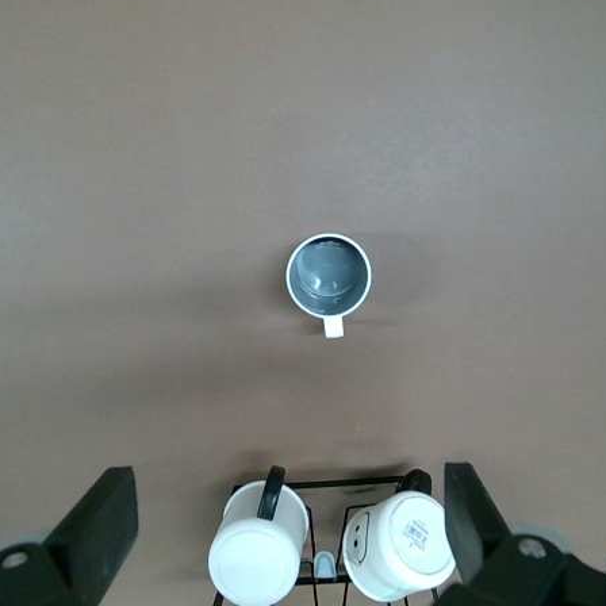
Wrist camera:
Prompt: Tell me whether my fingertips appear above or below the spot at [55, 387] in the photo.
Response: below

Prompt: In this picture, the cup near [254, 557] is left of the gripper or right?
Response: left

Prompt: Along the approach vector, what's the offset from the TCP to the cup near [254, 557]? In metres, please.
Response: 0.298 metres

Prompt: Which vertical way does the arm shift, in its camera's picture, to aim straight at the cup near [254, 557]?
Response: down

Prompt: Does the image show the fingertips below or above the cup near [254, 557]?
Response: above

